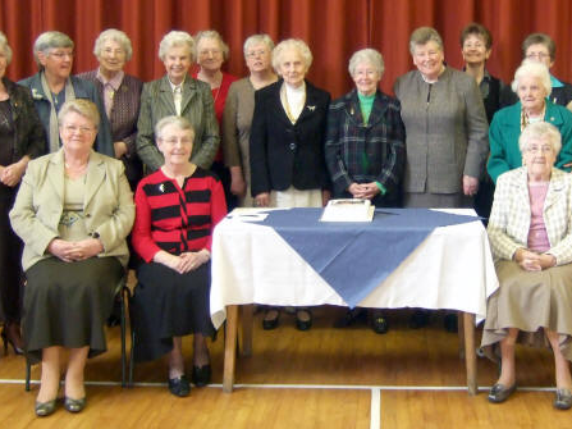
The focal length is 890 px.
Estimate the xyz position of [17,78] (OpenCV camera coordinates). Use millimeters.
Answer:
(-1652, -835, 5567)

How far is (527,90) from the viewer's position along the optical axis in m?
4.07

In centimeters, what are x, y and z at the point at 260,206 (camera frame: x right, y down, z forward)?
(-13, -4, 463)

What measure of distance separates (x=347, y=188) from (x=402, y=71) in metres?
1.15

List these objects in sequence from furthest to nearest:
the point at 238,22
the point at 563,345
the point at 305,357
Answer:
the point at 238,22 → the point at 305,357 → the point at 563,345

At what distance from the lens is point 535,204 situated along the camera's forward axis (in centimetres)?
379

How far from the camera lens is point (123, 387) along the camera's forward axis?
3.88 m

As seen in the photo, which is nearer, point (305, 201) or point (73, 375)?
point (73, 375)

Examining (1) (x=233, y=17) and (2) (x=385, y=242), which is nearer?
(2) (x=385, y=242)

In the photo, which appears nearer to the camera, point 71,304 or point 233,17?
point 71,304

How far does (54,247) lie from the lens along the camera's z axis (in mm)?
3756

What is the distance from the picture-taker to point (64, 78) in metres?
4.42

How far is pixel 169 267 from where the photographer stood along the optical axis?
149 inches

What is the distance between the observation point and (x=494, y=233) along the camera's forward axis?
3.83m

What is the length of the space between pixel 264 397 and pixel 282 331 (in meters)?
0.99

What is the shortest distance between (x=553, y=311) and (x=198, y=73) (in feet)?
8.10

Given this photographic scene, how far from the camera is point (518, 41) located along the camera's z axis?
5140 millimetres

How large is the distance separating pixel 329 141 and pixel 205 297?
1.16 metres

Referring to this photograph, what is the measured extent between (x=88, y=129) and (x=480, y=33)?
2.13 metres

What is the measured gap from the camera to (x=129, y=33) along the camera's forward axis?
5415 millimetres

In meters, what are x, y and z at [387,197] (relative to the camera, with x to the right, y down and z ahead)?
(0.51, -0.08, 4.48)

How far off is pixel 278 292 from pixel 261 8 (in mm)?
2226

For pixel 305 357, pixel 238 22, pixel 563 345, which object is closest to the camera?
pixel 563 345
